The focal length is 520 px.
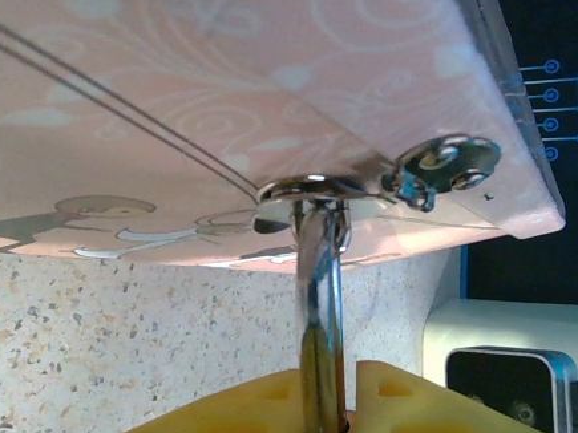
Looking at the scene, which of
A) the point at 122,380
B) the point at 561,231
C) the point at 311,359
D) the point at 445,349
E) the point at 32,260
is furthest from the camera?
the point at 561,231

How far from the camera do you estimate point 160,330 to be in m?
0.192

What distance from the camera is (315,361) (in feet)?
0.202

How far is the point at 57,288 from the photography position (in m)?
0.157

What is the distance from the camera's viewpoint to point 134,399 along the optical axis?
18.2cm

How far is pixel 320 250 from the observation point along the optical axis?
62mm

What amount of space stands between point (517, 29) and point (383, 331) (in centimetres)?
47.2

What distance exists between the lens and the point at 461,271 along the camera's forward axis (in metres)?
0.636

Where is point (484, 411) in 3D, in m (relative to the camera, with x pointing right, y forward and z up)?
(0.027, 0.071, -0.027)

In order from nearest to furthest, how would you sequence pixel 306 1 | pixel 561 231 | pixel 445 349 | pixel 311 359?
1. pixel 306 1
2. pixel 311 359
3. pixel 445 349
4. pixel 561 231

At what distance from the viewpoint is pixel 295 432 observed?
0.067 m

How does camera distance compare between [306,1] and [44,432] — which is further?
[44,432]

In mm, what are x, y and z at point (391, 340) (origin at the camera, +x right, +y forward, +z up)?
(79, 396, -95)

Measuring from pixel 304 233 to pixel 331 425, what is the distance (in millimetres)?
24

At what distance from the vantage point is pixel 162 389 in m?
0.194

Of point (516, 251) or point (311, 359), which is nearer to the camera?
point (311, 359)

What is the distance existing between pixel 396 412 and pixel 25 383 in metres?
0.119

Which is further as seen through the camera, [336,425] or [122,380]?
[122,380]

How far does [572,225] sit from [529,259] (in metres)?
0.064

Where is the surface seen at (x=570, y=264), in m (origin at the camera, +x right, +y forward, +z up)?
(0.334, 0.591, -0.058)

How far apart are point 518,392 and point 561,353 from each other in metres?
0.022

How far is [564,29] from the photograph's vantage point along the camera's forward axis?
60.9cm

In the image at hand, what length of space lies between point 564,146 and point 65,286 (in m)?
0.606
